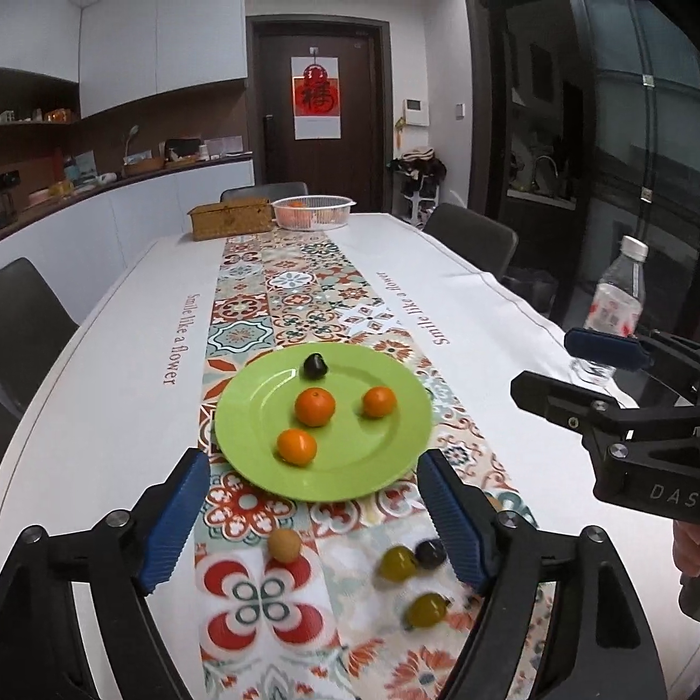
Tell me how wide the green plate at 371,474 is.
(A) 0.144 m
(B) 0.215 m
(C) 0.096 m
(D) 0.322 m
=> (B) 0.215 m
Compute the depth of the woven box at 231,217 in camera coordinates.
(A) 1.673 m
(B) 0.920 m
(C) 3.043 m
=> (B) 0.920 m
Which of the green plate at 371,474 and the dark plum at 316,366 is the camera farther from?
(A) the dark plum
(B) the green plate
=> (A) the dark plum
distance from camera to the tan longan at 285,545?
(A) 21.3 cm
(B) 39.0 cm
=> (A) 21.3 cm
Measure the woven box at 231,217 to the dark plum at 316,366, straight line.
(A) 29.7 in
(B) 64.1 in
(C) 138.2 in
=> (A) 29.7 in
